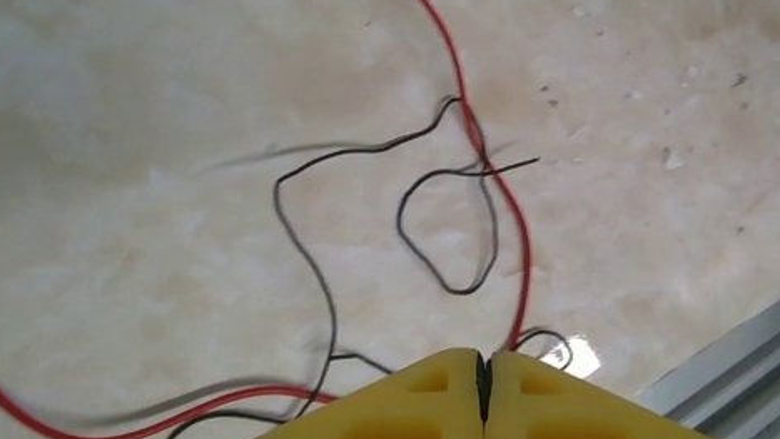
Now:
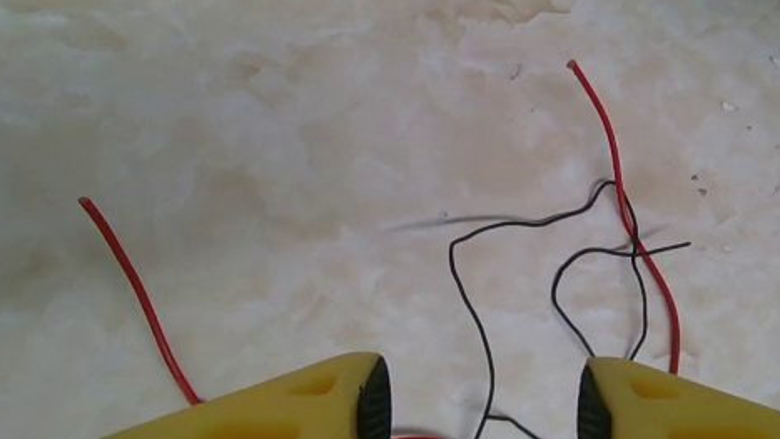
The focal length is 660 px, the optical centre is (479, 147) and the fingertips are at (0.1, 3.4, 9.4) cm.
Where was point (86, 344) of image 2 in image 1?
out of view
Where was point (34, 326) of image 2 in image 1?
out of view
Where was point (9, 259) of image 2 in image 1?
out of view
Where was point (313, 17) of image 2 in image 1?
out of view
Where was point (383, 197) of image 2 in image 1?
[198, 132]
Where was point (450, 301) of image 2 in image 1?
[284, 242]
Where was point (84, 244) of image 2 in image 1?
out of view
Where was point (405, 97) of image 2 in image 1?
[216, 15]
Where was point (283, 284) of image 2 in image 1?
[81, 240]
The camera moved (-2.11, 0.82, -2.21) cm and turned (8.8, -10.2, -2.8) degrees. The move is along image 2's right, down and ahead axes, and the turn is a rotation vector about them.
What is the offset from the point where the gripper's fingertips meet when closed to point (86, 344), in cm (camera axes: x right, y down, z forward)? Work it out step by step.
Match in image 1: out of view, so can't triangulate
Depth by eye ≈ 24.5 cm
Right of the camera ≈ -14.8 cm
Down from the camera ≈ 7.4 cm
Offset = (right, down, depth) − fingertips = (-14.8, 7.4, 24.5) − (0.1, 3.4, 9.4) = (-14.9, 4.0, 15.1) cm
Would the fingertips close on that exact spot? no
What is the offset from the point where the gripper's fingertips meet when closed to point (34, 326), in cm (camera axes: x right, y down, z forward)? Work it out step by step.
Match in image 1: out of view, so can't triangulate
Depth by eye ≈ 24.2 cm
Right of the camera ≈ -16.6 cm
Down from the camera ≈ 6.7 cm
Offset = (right, down, depth) − fingertips = (-16.6, 6.7, 24.2) − (0.1, 3.4, 9.4) = (-16.7, 3.3, 14.8) cm
Would the fingertips close on that exact spot? no
